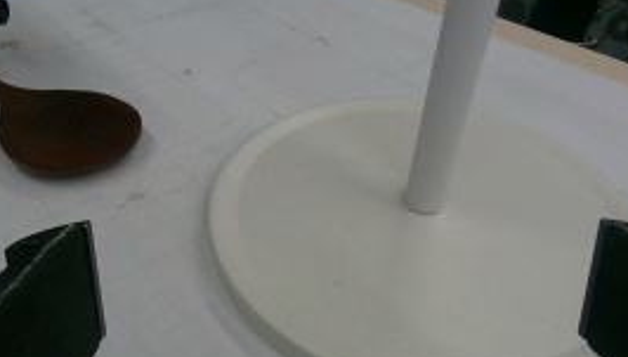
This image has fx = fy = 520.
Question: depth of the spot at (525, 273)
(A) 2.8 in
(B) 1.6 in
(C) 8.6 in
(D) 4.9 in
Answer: (C) 8.6 in

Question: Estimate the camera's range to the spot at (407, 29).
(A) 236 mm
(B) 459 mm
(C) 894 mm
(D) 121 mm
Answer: (B) 459 mm

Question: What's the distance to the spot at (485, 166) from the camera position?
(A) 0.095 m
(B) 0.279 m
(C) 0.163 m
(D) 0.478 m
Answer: (B) 0.279 m

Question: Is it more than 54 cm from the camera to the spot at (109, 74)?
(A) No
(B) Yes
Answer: (A) No

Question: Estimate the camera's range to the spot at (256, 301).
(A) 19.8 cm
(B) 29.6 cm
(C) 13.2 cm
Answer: (A) 19.8 cm

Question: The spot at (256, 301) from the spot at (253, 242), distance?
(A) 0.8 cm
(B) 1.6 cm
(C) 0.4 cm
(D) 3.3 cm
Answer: (D) 3.3 cm

